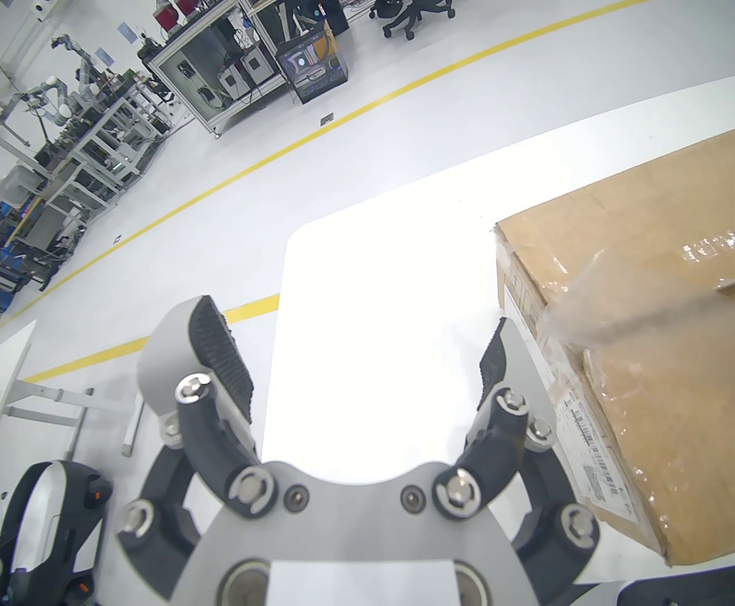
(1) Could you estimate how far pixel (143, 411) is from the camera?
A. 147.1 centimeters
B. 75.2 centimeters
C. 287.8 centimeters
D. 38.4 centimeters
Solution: A
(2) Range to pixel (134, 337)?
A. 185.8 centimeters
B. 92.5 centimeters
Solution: A
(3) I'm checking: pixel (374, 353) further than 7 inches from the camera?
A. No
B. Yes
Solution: B
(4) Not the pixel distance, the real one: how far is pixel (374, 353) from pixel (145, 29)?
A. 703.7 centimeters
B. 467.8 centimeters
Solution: A
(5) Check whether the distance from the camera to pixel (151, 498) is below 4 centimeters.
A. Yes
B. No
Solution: B
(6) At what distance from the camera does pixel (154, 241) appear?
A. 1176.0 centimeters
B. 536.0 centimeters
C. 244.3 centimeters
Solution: C
